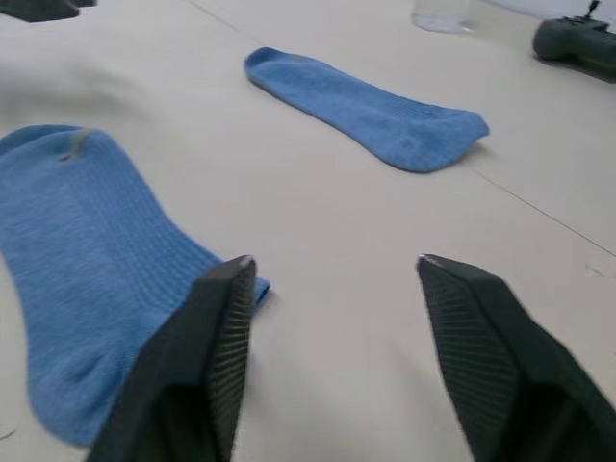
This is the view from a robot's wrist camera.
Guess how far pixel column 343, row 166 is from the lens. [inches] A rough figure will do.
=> 10
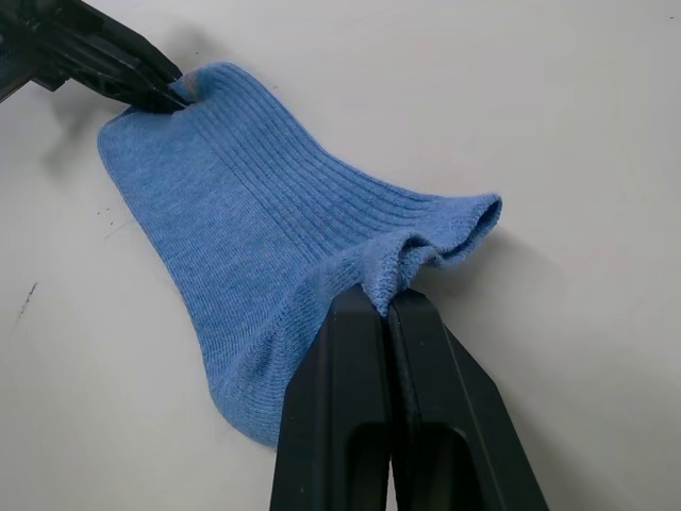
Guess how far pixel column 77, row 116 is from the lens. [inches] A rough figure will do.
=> 10
